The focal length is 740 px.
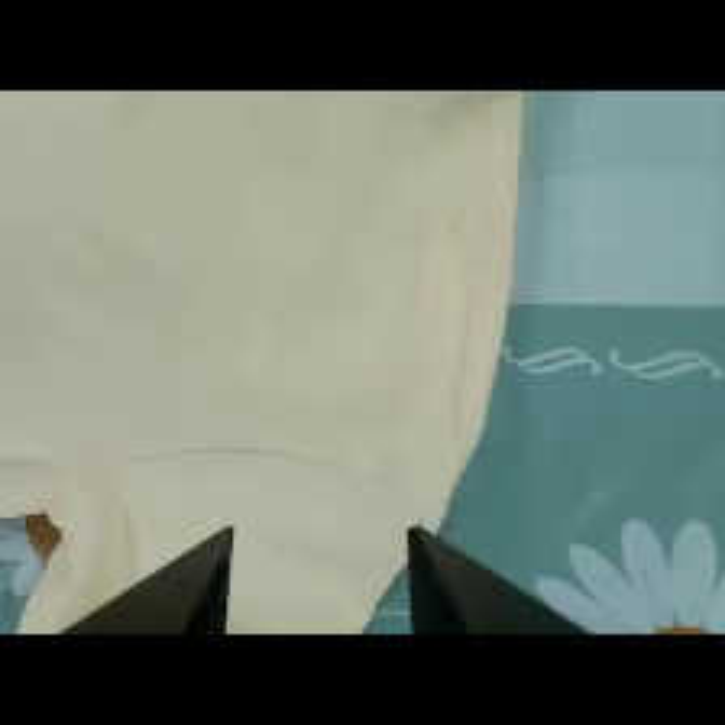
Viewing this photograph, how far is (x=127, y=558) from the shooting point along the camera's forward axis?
1.300ft

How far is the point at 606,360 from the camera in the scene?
260mm

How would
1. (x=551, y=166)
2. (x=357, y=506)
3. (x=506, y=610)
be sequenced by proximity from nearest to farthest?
(x=506, y=610) → (x=551, y=166) → (x=357, y=506)

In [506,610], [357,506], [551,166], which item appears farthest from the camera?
[357,506]

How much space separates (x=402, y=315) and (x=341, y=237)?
0.038 metres

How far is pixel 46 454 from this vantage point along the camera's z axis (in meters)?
0.406

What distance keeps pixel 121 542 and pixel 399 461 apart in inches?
6.69

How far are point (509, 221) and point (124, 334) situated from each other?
18.5cm

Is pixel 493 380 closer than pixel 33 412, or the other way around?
pixel 493 380

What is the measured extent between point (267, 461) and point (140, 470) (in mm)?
76

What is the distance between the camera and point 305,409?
12.56 inches

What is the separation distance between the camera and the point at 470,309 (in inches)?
10.72

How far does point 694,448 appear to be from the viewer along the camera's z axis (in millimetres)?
259

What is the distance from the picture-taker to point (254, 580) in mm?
362

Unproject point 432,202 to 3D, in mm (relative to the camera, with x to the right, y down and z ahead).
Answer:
(42, -71, 263)

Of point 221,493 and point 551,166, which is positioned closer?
point 551,166

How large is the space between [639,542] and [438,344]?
10.5 centimetres

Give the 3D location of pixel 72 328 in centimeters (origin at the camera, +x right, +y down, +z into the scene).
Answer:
(-11.8, -3.6, 36.2)

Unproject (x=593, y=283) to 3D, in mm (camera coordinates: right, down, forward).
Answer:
(95, -41, 252)

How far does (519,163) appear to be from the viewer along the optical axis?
24.7 cm

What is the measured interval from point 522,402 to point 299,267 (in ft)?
0.333

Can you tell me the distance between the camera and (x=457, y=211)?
0.855ft
